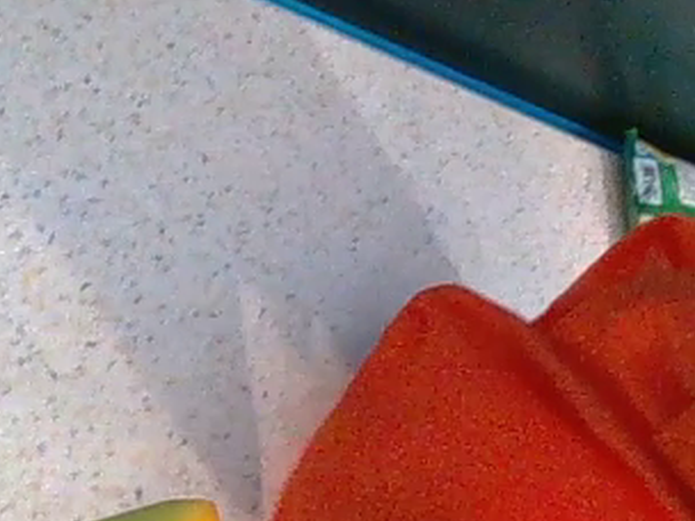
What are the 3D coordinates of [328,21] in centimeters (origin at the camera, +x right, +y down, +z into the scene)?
(-1.1, -14.1, 52.6)

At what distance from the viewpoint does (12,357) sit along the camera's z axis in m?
0.380

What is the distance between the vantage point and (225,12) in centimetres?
48.6

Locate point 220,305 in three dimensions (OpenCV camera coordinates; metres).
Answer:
(-0.059, 0.021, 0.438)

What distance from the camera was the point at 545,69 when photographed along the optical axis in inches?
23.38

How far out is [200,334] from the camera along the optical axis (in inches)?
16.85

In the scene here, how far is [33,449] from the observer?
14.76 inches

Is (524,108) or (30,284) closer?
(30,284)

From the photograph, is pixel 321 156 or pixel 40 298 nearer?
pixel 40 298

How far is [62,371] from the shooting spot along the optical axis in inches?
15.34

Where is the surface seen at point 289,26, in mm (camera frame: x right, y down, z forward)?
(-32, -133, 508)

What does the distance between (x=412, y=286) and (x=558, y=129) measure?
0.199 m

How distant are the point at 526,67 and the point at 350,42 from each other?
133mm

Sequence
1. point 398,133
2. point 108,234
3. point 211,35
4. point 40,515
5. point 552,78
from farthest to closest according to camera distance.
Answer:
point 552,78
point 398,133
point 211,35
point 108,234
point 40,515

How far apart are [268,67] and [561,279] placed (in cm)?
23.8

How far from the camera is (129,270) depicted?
0.417 m

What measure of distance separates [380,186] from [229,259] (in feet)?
0.362

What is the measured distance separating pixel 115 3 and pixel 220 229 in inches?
4.84

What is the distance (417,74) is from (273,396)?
0.757ft

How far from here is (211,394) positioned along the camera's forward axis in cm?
42.4

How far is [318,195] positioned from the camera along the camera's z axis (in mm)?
489

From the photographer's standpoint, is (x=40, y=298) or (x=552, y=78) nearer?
(x=40, y=298)

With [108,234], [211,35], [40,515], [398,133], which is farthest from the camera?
[398,133]
